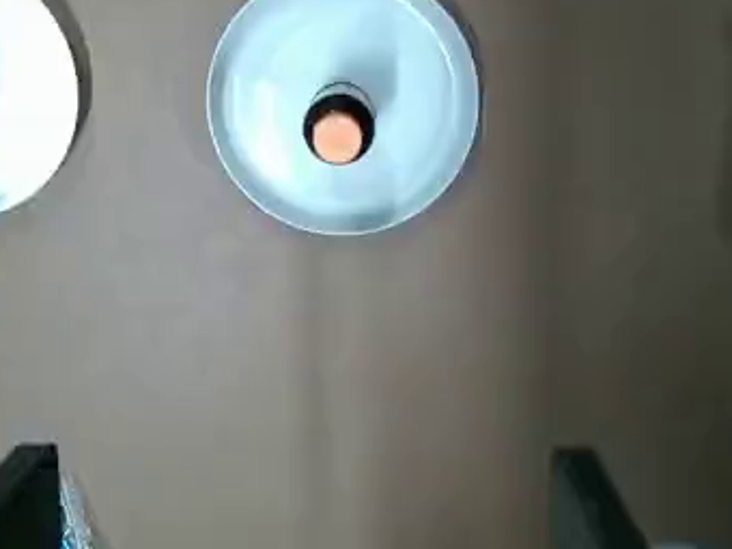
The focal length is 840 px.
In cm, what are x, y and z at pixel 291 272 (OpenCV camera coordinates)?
(-5.5, -0.2, 61.9)

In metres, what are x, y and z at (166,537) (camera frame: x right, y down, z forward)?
(-0.161, 0.211, 0.694)

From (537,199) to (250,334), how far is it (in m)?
0.234

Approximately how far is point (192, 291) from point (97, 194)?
9.9cm

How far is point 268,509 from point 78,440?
0.159 meters

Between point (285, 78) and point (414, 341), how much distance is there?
0.218m

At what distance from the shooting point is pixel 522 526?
69.2cm

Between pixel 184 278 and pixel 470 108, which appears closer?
pixel 470 108

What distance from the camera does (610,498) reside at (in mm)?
122

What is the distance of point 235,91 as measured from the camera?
1.860ft

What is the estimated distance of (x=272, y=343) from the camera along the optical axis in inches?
25.11

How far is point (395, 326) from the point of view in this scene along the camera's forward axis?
634mm

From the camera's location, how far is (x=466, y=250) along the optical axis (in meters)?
0.614

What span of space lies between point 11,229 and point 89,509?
0.237m

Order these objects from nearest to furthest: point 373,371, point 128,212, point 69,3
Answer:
point 69,3 < point 128,212 < point 373,371

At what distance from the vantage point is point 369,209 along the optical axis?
59.4 centimetres

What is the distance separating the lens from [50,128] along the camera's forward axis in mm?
567

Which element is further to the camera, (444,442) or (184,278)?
(444,442)

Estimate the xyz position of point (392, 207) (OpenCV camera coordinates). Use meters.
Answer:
(0.019, -0.048, 0.590)

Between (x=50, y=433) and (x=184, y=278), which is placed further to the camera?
(x=50, y=433)

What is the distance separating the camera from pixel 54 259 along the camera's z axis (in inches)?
24.18

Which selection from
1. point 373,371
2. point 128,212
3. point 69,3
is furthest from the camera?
point 373,371

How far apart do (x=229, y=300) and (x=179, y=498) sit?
17.4 cm
